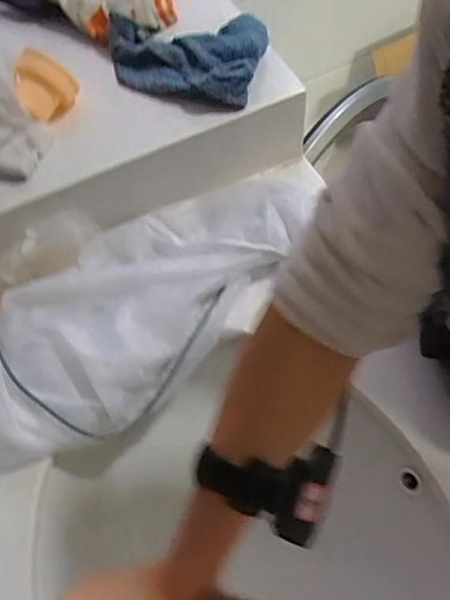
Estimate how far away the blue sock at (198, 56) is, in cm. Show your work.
Endpoints: (108, 45), (268, 45)
Physical size ≈ 17.2 cm
Size in the image = 268 − 108 = 160 px
Focal length ≈ 500 px
Depth = focal length × physical size ÷ size in the image = 500 × 17.2 ÷ 160 = 53.8 cm
